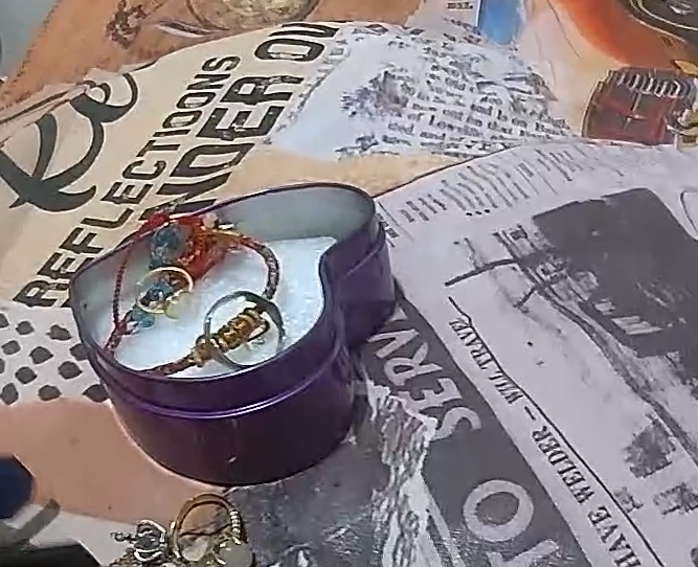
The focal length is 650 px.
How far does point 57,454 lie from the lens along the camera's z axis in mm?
179

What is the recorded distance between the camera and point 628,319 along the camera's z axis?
187 mm

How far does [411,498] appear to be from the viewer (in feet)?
0.472

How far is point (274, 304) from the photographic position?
178 millimetres

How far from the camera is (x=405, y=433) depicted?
16.1 centimetres

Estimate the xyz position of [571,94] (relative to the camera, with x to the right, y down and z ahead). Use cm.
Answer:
(12.8, -11.7, 35.7)

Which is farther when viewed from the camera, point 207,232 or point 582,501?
point 207,232

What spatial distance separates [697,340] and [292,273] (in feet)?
0.405

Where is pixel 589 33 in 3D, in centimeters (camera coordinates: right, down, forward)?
(22.2, -25.0, 55.8)

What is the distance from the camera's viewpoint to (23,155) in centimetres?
33.6

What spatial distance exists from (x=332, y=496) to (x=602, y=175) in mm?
185

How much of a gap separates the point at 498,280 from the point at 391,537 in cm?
10.3

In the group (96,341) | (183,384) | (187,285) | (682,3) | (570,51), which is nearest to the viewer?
(183,384)

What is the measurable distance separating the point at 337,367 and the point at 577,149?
0.621 feet

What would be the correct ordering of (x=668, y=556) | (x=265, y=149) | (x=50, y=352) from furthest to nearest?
(x=265, y=149) > (x=50, y=352) > (x=668, y=556)

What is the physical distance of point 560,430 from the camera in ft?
0.503

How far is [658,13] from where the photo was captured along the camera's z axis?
0.582m

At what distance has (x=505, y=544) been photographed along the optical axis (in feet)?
0.424

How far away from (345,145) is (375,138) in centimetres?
1.6

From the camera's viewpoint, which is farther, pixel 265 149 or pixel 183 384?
pixel 265 149

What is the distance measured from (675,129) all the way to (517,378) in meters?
0.259

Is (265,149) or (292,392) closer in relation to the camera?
(292,392)

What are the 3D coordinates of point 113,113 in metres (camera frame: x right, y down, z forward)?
(-0.140, -0.110, 0.370)
